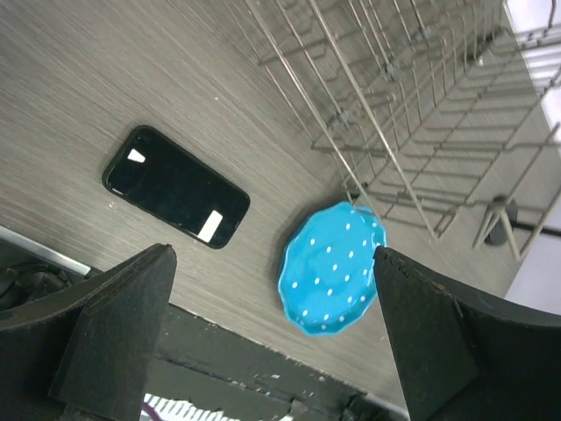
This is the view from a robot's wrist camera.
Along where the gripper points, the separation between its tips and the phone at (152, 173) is 0.169 metres.
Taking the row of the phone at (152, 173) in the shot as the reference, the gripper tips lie below it.
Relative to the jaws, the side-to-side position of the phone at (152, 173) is 0.123 metres left.
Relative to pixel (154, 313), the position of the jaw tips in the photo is higher.
